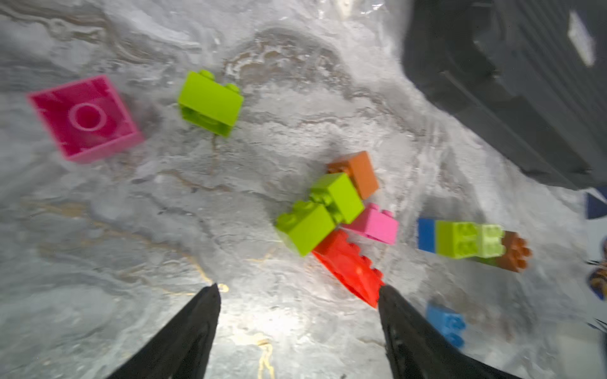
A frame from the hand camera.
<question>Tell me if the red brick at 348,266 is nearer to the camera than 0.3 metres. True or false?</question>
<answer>true</answer>
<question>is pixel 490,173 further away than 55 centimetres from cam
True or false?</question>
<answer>false</answer>
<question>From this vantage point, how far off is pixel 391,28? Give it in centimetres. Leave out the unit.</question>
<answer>23.1</answer>
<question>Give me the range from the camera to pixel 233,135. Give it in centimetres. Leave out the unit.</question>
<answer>15.6</answer>
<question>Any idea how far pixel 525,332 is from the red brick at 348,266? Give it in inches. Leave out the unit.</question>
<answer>14.8</answer>
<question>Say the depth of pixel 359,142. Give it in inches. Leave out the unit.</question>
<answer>8.1</answer>
